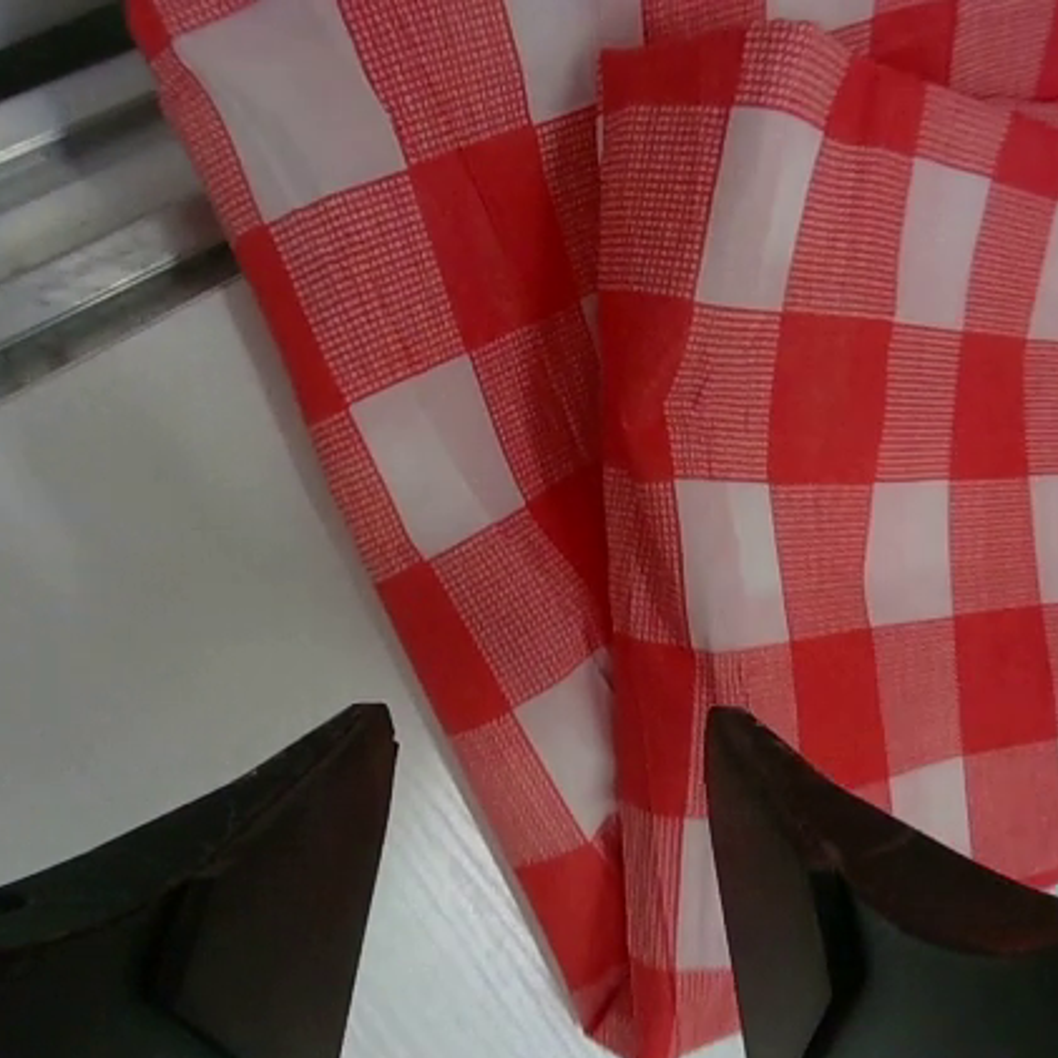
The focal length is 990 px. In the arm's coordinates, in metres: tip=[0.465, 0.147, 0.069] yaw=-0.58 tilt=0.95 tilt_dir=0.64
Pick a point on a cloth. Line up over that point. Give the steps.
Cloth: at (395, 157)
Spot straight below the gripper: (481, 702)
Gap right in the image ≈ -0.018 m
Gap up in the image ≈ 0.095 m
Image right, in the arm's axes = (cos(yaw), sin(yaw)) = (cos(-0.58), sin(-0.58)) = (0.836, -0.548)
Image up, in the arm's axes = (-sin(yaw), cos(yaw)) = (0.548, 0.836)
Move = gap right × image right + gap up × image up = -0.018 × (0.836, -0.548) + 0.095 × (0.548, 0.836) = (0.037, 0.089) m
Goal = tip + move = (0.465, 0.147) + (0.037, 0.089) = (0.502, 0.236) m
Distance to move = √(0.037² + 0.089²) = 0.096 m
Lined up already (within 0.02 m)? 0.096 ≥ 0.02, so no
